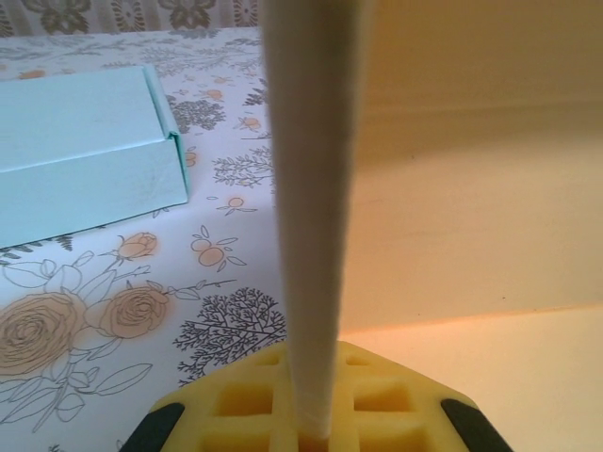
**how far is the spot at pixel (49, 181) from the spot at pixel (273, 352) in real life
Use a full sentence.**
As the crow flies, the spot at pixel (273, 352) to the spot at pixel (49, 181) is 15.1 cm.

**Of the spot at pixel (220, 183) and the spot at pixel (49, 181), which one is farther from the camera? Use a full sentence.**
Of the spot at pixel (49, 181) and the spot at pixel (220, 183), the one with the larger depth is the spot at pixel (220, 183).

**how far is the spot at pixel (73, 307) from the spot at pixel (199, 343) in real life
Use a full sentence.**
The direct distance between the spot at pixel (199, 343) and the spot at pixel (73, 307) works out to 6.0 cm.

